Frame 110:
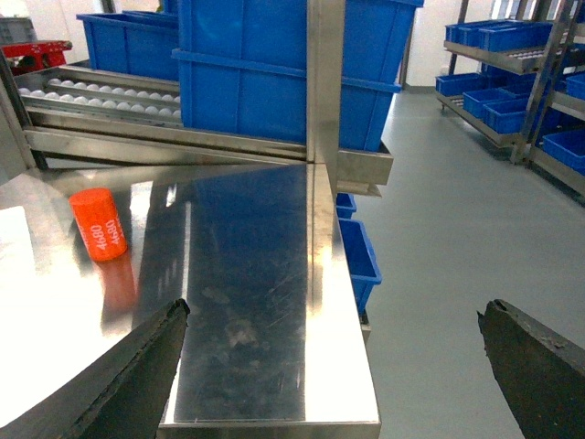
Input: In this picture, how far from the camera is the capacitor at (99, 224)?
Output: approx. 45.0 centimeters
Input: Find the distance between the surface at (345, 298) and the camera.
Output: approx. 41.0 centimeters
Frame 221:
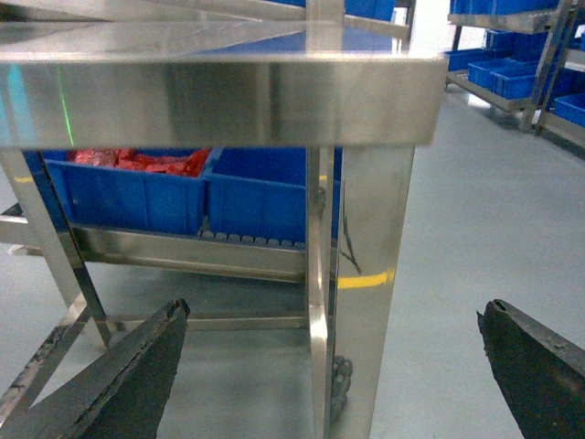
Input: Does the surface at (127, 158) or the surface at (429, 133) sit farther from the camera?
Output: the surface at (127, 158)
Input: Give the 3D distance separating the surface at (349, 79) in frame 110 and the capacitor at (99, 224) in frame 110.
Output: approx. 55.8 centimeters
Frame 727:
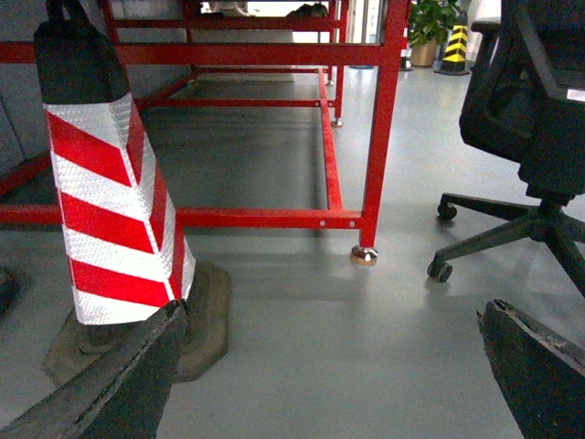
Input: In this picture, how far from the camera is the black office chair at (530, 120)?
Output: approx. 78.3 centimeters
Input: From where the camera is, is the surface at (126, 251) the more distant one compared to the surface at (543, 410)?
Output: yes
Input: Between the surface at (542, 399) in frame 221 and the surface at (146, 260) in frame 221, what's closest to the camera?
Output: the surface at (542, 399) in frame 221
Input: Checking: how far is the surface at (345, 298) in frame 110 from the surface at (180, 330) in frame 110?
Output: approx. 32.6 centimeters
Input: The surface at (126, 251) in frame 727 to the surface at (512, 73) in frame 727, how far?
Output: approx. 87.2 centimeters
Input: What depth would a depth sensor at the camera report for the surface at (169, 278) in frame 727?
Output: approx. 71.5 centimeters
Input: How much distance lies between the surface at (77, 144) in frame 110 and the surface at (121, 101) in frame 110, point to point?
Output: approx. 32.2 centimeters
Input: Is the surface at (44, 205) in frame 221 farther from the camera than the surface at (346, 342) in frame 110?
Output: yes
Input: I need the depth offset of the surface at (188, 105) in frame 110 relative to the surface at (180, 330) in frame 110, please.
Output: approx. 71.3 centimeters
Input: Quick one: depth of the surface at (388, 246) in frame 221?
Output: approx. 22.7 centimeters
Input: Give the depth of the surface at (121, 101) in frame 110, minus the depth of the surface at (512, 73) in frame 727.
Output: 23.4 centimeters
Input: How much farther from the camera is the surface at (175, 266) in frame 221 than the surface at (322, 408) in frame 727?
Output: 29.5 centimeters
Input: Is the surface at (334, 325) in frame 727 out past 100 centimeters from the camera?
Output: no
